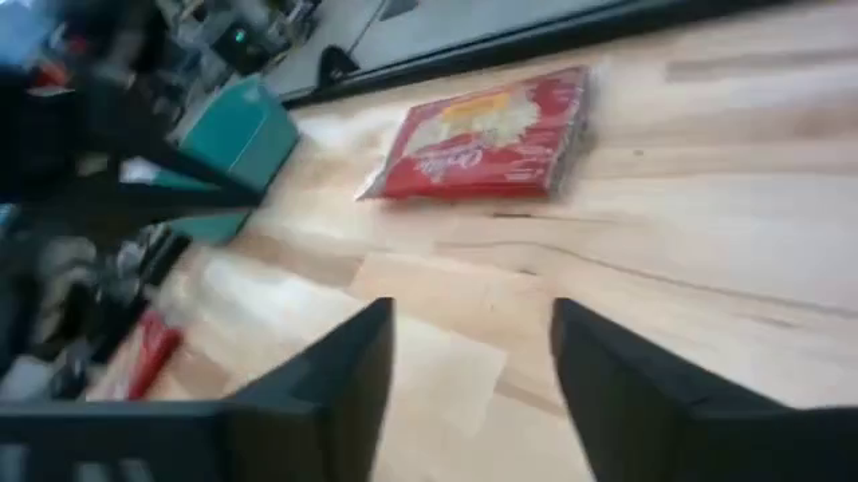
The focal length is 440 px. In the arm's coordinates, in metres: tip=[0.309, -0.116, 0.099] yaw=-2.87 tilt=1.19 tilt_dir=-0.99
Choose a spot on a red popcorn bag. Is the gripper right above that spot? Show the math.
Red popcorn bag: pixel (487, 142)
Going straight down, the gripper lands at: (619, 427)
Offset right in the image ≈ -0.031 m
Offset up in the image ≈ 0.189 m
Image right, in the arm's axes = (cos(yaw), sin(yaw)) = (cos(-2.87), sin(-2.87)) = (-0.963, -0.268)
Image up, in the arm's axes = (-sin(yaw), cos(yaw)) = (0.268, -0.963)
Move = offset right × image right + offset up × image up = -0.031 × (-0.963, -0.268) + 0.189 × (0.268, -0.963) = (0.081, -0.174) m
Goal = tip + move = (0.309, -0.116) + (0.081, -0.174) = (0.390, -0.290) m
Distance to move = √(0.081² + (-0.174)²) = 0.192 m
Lined up (within 0.02 m)? 0.192 ≥ 0.02, so no
